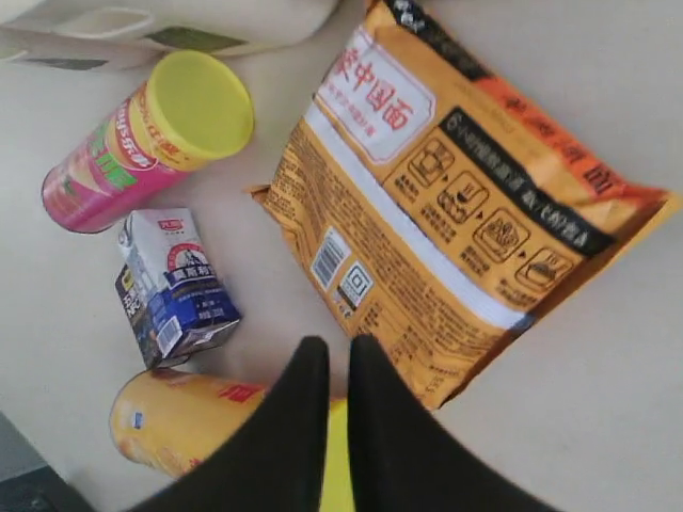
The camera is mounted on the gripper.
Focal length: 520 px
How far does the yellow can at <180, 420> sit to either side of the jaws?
left by 0.093 meters
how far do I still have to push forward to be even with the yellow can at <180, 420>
roughly 0.159 meters
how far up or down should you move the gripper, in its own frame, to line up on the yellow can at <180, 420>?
down by 0.146 meters
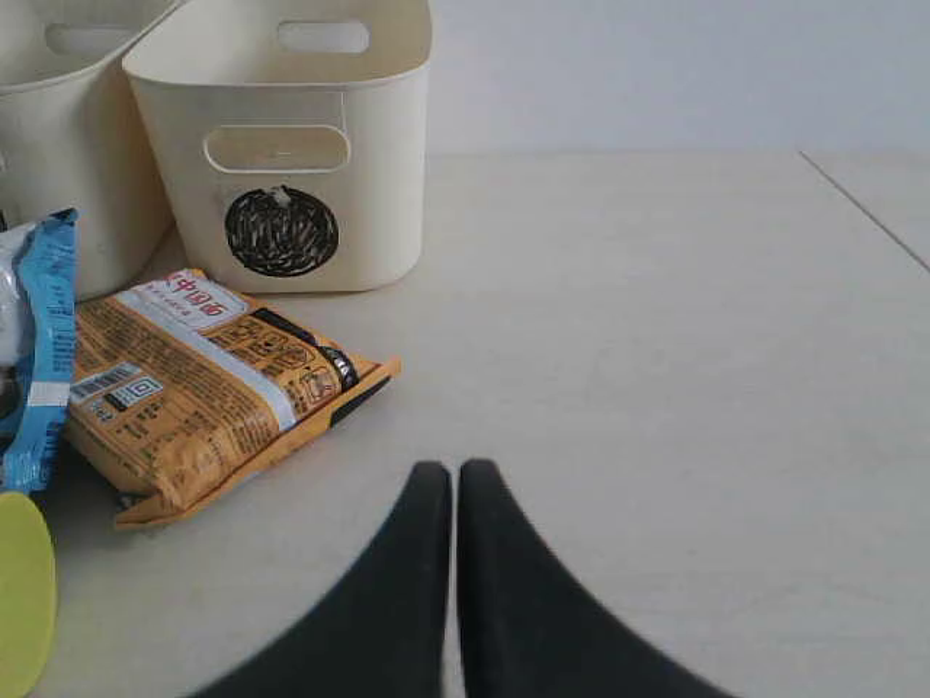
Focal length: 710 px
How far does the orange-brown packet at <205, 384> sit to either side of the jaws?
left by 0.119 meters
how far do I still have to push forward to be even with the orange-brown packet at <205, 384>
roughly 0.210 meters
